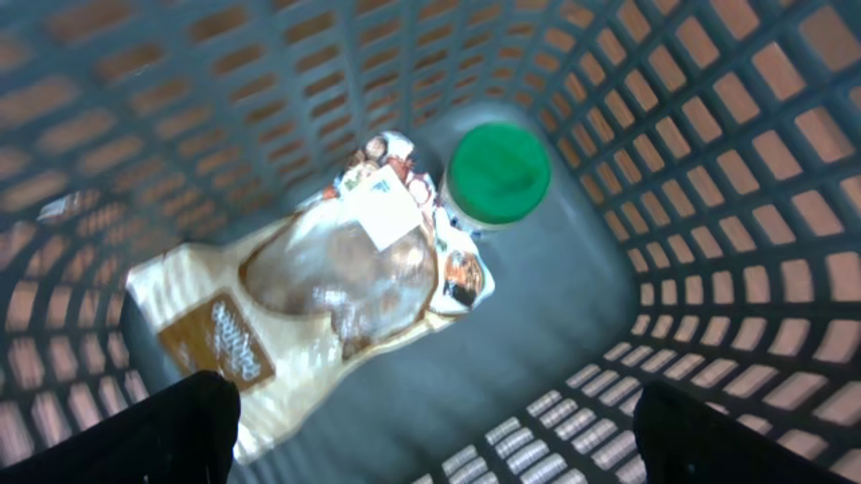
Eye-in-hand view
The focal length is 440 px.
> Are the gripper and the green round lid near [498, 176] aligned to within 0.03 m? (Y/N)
N.
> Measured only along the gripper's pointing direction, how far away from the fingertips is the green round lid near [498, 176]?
20.3 cm.
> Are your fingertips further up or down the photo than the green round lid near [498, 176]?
Down.
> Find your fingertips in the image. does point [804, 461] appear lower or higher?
Lower.
